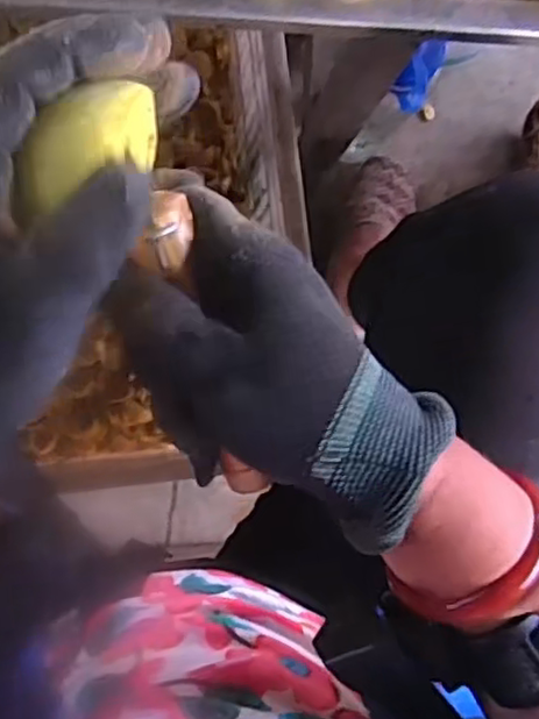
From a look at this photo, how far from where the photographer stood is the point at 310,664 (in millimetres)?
338

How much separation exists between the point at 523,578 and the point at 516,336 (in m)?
0.200

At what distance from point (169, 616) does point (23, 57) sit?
0.268 m

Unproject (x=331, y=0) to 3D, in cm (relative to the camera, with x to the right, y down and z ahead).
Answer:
(3.4, -21.2, 46.1)

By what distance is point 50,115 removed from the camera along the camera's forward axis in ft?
0.721

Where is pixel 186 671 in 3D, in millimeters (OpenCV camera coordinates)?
(-38, 139, 328)

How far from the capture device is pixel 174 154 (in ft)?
2.434

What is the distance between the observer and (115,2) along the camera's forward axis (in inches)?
17.06

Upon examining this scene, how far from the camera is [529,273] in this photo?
1.452 feet

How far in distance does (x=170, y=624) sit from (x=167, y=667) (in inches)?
1.26

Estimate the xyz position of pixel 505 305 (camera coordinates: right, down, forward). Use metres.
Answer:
(0.132, -0.030, 0.450)

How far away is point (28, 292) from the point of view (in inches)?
8.14

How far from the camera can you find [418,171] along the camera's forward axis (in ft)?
2.993

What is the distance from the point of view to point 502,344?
0.453 meters

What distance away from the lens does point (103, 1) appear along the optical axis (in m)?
0.431
